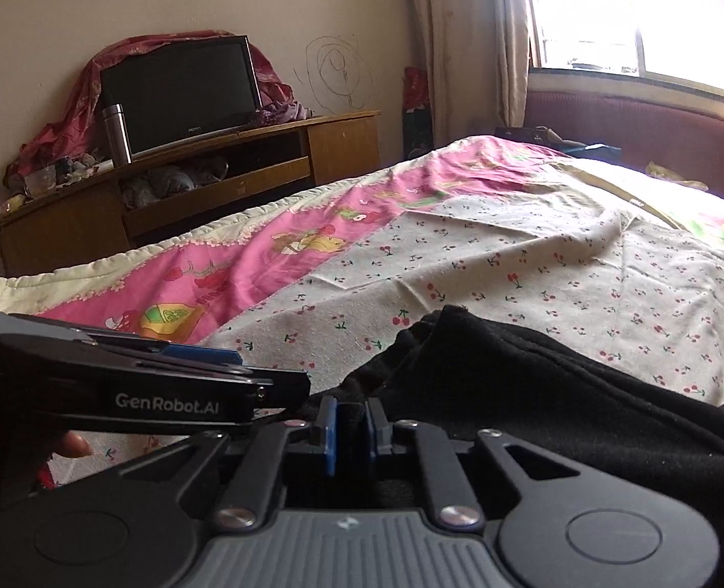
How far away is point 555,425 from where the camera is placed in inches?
5.58

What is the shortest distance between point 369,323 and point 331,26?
200.9cm

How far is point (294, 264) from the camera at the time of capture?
420 mm

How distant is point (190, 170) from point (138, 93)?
426 millimetres

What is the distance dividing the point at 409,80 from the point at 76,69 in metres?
1.89

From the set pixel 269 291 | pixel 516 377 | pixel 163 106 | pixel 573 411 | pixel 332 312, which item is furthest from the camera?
pixel 163 106

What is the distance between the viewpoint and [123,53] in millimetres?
946

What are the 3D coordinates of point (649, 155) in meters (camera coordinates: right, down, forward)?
(1.441, -0.717, 1.422)

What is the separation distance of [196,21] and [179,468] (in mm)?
1713

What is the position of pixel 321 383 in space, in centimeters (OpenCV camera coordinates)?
(-2.6, 5.7, 24.2)

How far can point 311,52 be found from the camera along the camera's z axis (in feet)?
5.39

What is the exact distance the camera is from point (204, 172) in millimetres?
1055

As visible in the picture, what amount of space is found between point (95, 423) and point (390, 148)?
2.38 metres

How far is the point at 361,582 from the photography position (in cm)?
3.9

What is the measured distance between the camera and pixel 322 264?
0.39 meters

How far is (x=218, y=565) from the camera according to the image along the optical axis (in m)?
0.04

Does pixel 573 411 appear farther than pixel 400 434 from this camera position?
Yes

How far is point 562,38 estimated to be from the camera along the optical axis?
1.71 m

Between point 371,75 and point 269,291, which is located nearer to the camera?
point 269,291

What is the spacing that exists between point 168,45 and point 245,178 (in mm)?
690

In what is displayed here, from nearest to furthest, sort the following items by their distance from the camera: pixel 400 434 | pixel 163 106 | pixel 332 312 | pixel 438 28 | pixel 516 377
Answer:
pixel 400 434 < pixel 516 377 < pixel 332 312 < pixel 163 106 < pixel 438 28

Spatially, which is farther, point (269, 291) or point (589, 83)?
point (589, 83)

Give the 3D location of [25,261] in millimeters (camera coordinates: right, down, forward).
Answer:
(-838, -99, 678)
